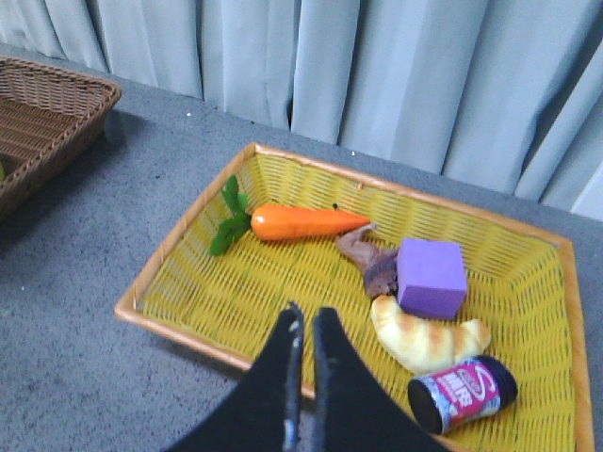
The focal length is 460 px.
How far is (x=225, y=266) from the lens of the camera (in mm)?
503

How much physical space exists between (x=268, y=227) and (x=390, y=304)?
0.157 m

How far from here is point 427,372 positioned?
1.371 ft

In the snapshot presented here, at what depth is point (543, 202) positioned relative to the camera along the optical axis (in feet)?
2.169

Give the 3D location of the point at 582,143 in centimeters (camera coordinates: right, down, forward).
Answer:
(35.8, -9.4, 60.0)

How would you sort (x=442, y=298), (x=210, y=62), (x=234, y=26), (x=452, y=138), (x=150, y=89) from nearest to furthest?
(x=442, y=298) < (x=234, y=26) < (x=452, y=138) < (x=210, y=62) < (x=150, y=89)

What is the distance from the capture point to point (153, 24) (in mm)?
693

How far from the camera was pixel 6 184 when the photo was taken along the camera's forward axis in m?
0.485

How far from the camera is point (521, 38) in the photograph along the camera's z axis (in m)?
0.553

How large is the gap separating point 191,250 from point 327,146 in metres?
0.315

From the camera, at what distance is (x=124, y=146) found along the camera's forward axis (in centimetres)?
65.7

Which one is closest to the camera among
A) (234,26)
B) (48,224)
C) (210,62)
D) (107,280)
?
(107,280)

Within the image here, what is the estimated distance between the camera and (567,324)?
423 mm

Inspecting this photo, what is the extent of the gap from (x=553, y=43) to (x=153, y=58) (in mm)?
567

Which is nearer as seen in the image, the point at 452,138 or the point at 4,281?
the point at 4,281

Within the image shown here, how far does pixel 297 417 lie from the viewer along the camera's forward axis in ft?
0.224

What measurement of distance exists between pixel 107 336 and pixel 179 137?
1.095 feet

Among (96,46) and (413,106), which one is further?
(96,46)

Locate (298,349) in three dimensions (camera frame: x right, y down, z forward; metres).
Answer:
(-0.001, 0.026, 0.090)

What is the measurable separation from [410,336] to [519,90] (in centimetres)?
35.2

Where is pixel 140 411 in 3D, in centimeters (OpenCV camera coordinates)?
(-14.0, 16.7, 39.8)

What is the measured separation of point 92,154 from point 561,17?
60.0 centimetres

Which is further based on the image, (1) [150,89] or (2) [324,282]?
(1) [150,89]
